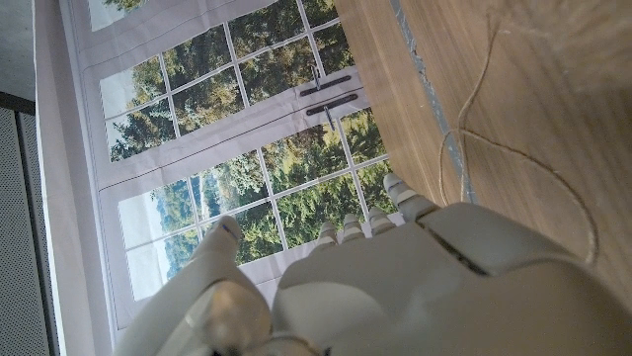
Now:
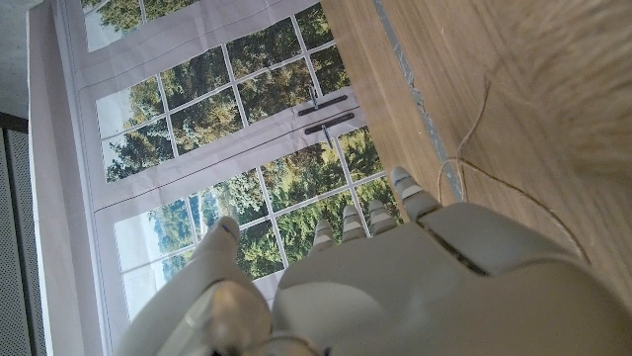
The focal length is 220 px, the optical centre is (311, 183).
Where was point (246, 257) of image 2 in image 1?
[246, 238]
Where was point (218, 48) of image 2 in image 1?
[220, 27]
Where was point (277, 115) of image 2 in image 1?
[279, 95]
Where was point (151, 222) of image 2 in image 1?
[154, 202]
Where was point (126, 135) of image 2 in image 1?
[129, 116]
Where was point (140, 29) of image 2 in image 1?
[143, 7]
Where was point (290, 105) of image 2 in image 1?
[292, 85]
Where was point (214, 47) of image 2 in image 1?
[216, 26]
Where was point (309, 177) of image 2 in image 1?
[310, 159]
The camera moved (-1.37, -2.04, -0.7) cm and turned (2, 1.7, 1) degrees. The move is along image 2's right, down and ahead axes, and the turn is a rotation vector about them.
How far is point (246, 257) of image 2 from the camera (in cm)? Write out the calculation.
Same point in image 1: (246, 238)
Lens distortion: small
With the camera's turn undone = (246, 238) rotated by (-2, -1.7, -1) degrees = (239, 248)
Disparity in y = 248 - 257 = -9 px, too small to triangulate
Estimated depth ≈ 51.9 cm
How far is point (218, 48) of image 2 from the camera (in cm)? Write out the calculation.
Same point in image 1: (220, 27)
Lens distortion: small, but non-square pixels can throw off triangulation
Estimated depth ≈ 59.6 cm
